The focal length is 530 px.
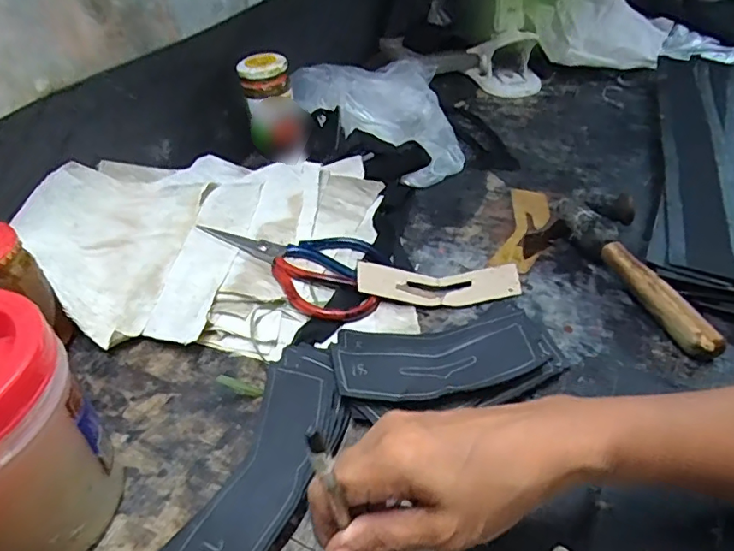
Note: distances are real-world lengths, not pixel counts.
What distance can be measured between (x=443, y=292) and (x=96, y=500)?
0.299 m

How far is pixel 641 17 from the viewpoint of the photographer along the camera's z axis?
83.5 cm

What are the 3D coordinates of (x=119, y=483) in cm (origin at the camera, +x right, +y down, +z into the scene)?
(-16.7, 14.0, 35.9)

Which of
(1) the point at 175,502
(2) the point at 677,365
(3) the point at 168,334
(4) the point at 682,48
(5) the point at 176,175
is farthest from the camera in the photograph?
(4) the point at 682,48

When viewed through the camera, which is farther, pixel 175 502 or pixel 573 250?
pixel 573 250

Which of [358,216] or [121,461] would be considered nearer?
[121,461]

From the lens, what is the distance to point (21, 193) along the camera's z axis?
0.486 m

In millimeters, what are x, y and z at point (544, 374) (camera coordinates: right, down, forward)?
(132, 73, 396)

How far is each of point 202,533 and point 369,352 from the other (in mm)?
166

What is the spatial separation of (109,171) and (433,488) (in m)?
0.483

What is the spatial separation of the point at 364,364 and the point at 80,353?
247 millimetres

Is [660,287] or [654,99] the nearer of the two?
[660,287]

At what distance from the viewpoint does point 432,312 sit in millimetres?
458

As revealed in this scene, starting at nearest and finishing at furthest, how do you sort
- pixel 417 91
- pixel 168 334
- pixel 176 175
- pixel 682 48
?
pixel 168 334 < pixel 176 175 < pixel 417 91 < pixel 682 48

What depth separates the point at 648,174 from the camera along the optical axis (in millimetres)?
597

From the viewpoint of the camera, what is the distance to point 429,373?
38.8 centimetres

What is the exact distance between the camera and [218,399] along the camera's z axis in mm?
408

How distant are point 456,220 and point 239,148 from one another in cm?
32.0

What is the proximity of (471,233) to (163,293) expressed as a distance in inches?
11.76

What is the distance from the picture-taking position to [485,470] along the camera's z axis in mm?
236

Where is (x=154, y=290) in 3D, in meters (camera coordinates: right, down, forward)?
(-0.189, 0.013, 0.474)

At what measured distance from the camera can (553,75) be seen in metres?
0.804

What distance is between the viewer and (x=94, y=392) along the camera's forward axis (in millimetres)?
421
